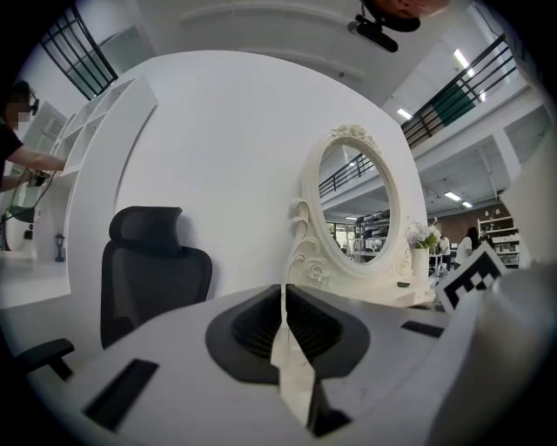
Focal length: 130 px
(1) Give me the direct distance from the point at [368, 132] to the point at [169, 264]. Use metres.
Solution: 1.111 metres
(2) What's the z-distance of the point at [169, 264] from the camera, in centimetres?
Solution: Roughly 33.8 centimetres from the viewpoint.
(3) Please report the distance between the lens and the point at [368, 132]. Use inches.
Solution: About 23.3 inches.
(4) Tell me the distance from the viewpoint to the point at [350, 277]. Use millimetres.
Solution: It's 423 millimetres away.
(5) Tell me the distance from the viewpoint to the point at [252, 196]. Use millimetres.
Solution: The camera is 494 millimetres from the point at [252, 196].
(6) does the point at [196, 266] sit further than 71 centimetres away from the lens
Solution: No
